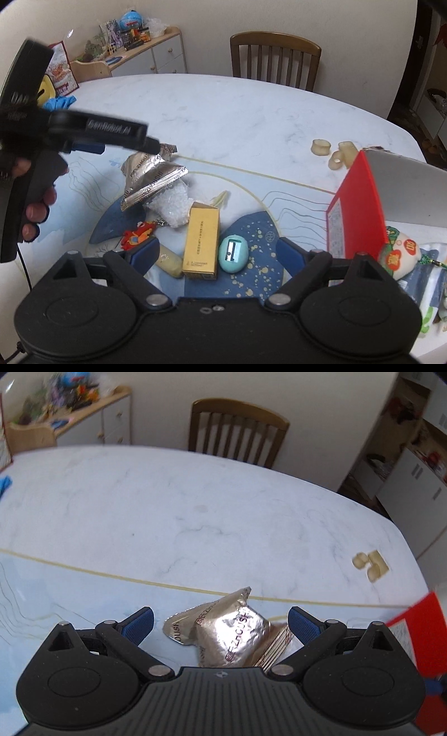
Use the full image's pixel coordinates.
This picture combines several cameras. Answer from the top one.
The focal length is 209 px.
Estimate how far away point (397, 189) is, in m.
0.175
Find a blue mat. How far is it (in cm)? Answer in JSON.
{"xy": [256, 224], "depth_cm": 24.2}
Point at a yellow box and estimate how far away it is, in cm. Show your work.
Location: (201, 240)
Opposite edges: (186, 239), (218, 242)
Size in the image = √((218 − 186)² + (242 − 239)²) = 32 px
True size ≈ 3.2 cm
Distance = focal length × true size / size in the image = 209 × 3.2 / 32 = 20.9 cm
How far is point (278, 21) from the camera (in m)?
0.762
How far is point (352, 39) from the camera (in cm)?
67.4
